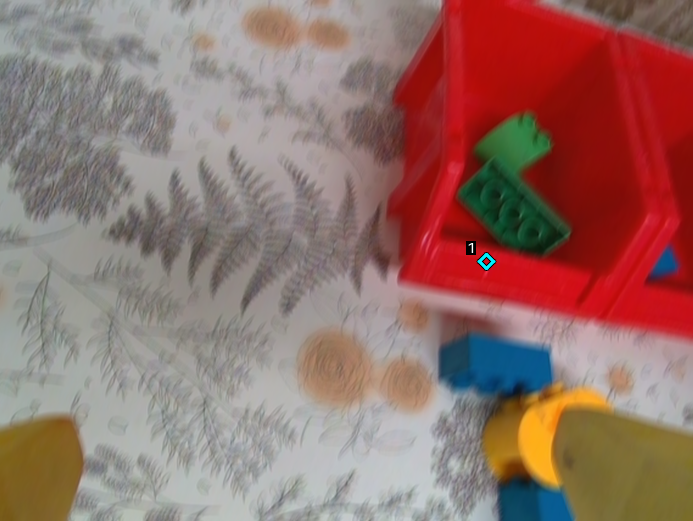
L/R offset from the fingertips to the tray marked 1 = right 9.0 cm
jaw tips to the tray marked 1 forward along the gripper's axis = 15.2 cm
